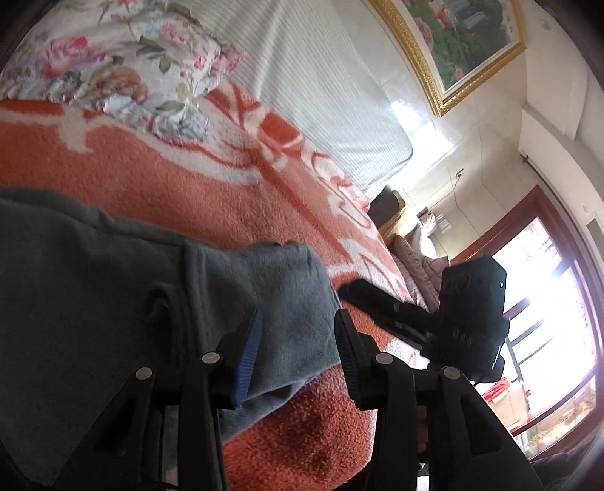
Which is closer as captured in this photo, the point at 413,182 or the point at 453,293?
the point at 453,293

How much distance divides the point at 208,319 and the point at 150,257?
0.07 meters

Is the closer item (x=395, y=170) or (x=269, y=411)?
(x=269, y=411)

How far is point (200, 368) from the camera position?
0.234ft

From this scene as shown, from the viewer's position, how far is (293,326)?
0.628 feet

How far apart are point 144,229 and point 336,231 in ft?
1.33

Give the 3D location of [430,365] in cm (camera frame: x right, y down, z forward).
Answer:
(13.9, 11.7, 19.5)

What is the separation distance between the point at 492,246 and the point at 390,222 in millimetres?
1375

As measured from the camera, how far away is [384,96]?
0.62 meters

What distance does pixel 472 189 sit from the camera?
1772 millimetres

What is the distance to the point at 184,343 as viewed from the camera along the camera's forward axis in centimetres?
12.1

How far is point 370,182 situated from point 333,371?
79.5 centimetres

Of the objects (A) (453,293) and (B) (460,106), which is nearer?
(A) (453,293)

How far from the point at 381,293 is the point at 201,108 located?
1.440 ft

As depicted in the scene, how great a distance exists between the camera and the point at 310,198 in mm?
493

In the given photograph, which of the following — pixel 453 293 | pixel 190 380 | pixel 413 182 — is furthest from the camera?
pixel 413 182

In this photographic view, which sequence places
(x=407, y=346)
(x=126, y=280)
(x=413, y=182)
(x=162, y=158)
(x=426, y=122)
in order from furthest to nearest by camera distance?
(x=413, y=182), (x=426, y=122), (x=407, y=346), (x=162, y=158), (x=126, y=280)

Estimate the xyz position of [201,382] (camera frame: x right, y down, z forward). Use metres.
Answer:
(-0.032, 0.043, 0.065)

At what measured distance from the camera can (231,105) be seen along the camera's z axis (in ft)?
1.42

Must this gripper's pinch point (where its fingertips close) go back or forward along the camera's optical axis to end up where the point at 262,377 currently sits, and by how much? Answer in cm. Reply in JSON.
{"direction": "forward", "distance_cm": 2.2}

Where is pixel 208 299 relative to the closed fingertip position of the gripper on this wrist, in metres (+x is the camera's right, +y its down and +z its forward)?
(-0.057, -0.006, 0.009)

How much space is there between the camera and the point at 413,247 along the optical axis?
1.50 meters

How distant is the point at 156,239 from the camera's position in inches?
6.82

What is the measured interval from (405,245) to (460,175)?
3.013ft

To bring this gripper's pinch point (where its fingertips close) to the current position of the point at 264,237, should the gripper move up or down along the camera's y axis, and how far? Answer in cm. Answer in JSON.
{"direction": "up", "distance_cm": 5.8}

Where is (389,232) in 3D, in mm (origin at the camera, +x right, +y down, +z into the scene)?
(539, -127, 1292)

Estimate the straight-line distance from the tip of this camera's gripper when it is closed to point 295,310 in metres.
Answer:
0.07
